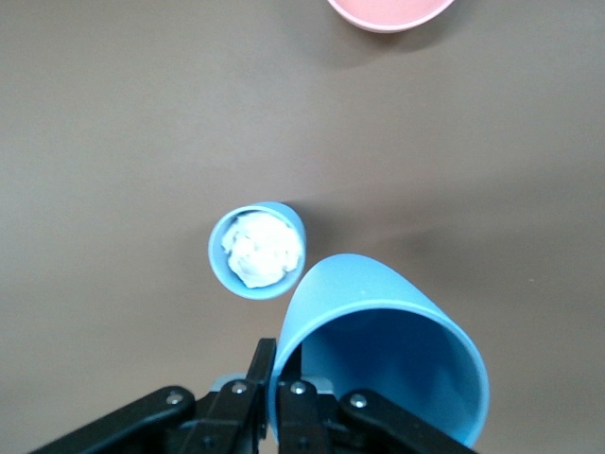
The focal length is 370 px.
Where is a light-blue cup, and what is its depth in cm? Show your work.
Pixel: (282, 212)
Edges: (257, 203), (257, 299)
Size in the image = 299 − 203 = 96 px
Actual size ≈ 8.4 cm
Depth = focal length × actual size ÷ size in the image = 370 × 8.4 ÷ 96 = 32.4 cm
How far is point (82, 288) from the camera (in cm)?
43.3
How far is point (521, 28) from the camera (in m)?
0.34
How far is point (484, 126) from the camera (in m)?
0.36
